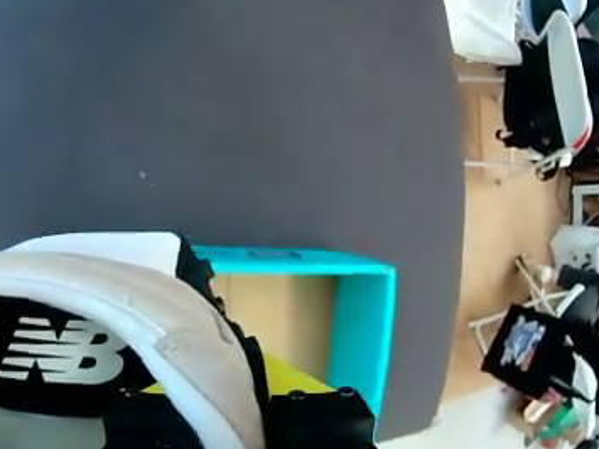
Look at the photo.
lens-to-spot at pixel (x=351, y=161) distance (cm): 49.2
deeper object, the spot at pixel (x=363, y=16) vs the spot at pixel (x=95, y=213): spot at pixel (x=363, y=16)
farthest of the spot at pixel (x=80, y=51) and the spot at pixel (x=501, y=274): spot at pixel (x=501, y=274)
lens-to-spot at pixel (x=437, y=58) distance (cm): 53.9
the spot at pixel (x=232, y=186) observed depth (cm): 44.4
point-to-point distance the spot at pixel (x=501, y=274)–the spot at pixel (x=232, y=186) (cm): 163.6
